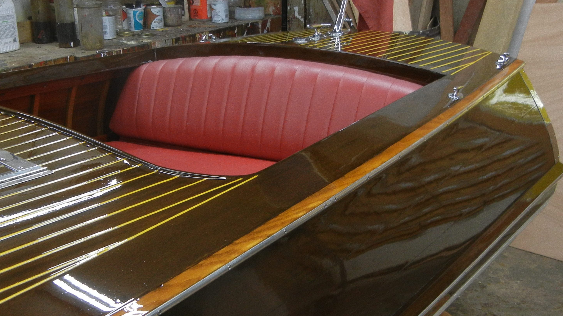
- What's the z-distance of the point at (x=173, y=130) from the camera?
Options: 3.0 m | 1.8 m
- 3.0 m
- What's the z-distance of the red seat cushion at (x=248, y=103) from the camera?
Options: 2.8 m | 3.9 m
- 2.8 m
- What's the z-distance of the point at (x=178, y=296) from the camera?
Options: 1.7 m | 0.9 m
- 1.7 m
- What's the z-distance of the point at (x=163, y=244) from the camera?
Options: 2.9 m | 1.8 m | 4.8 m | 7.8 m
- 1.8 m
- What's the z-distance of the point at (x=112, y=112) from the camera?
Options: 1.9 m | 3.1 m
- 3.1 m
- distance from the red seat cushion at (x=248, y=103) to the point at (x=163, y=244)?
Options: 2.6 m | 3.9 m | 1.7 m | 1.2 m
- 1.2 m
